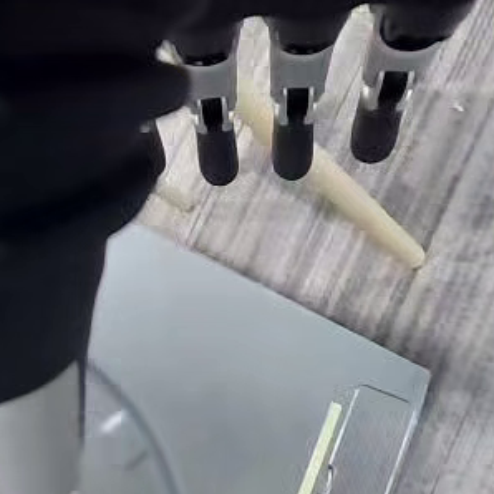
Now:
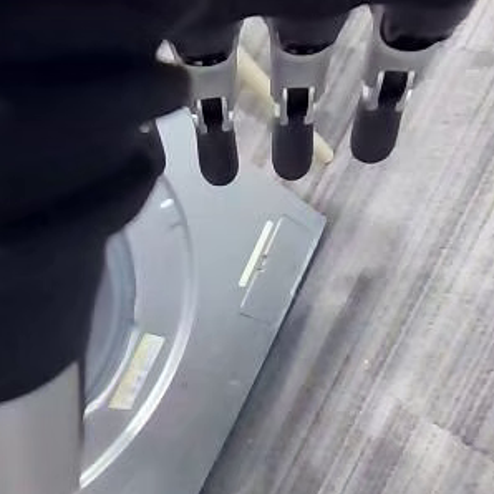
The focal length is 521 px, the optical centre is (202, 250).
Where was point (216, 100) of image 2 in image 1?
on the gripper
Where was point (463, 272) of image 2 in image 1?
out of view
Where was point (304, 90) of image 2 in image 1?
on the gripper
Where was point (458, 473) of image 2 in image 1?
out of view
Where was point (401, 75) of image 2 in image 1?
on the gripper
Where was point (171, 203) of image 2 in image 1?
[123, 423]
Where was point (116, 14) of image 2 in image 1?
on the gripper
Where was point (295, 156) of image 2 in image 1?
on the gripper
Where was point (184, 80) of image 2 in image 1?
on the gripper
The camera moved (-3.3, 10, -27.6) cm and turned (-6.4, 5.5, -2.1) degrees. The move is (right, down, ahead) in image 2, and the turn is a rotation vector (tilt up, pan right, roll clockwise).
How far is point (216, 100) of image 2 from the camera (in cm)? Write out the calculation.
Match in image 1: it moves with the camera, so can't triangulate
Estimated depth ≈ 15.9 cm
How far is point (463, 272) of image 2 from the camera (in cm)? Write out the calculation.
Match in image 1: out of view, so can't triangulate
Estimated depth ≈ 61.4 cm
